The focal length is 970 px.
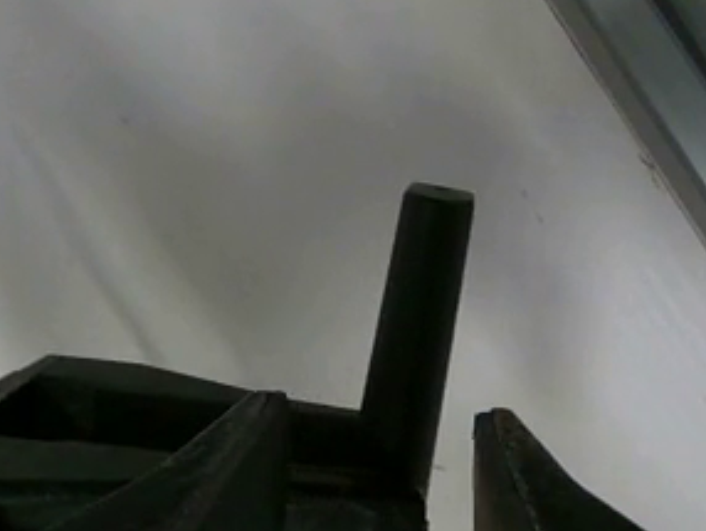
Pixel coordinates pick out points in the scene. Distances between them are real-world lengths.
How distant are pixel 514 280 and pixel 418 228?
0.368ft

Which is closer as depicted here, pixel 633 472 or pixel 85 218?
pixel 633 472

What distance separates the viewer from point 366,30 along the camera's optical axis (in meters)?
0.263

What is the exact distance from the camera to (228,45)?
28.8 cm

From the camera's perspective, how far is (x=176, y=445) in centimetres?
17.4

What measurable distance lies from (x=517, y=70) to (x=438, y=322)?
0.107m

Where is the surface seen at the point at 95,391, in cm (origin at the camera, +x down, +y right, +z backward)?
(2.4, -4.8, -18.3)

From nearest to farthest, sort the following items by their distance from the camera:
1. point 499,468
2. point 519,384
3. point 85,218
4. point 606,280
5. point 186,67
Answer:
1. point 499,468
2. point 606,280
3. point 519,384
4. point 186,67
5. point 85,218

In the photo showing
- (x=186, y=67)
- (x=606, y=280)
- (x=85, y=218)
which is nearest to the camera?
(x=606, y=280)

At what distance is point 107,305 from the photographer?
1.147 ft

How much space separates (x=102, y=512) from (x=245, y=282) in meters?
0.217

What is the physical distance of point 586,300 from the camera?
25.3 cm

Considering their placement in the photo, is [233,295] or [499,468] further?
[233,295]

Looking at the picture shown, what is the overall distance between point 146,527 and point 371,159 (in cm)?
19.2

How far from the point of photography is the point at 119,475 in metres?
0.151

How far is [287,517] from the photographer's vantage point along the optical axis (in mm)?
162

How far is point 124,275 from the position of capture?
0.340 m

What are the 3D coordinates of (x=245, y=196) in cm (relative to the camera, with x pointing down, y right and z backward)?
(-2.1, -3.2, -30.2)

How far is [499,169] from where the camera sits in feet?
0.836

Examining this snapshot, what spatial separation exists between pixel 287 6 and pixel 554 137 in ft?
0.276

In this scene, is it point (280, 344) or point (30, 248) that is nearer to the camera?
point (280, 344)

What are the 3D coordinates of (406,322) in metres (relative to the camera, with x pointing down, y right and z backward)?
(0.009, 0.009, -0.159)

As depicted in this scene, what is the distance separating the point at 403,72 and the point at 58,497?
0.504 ft
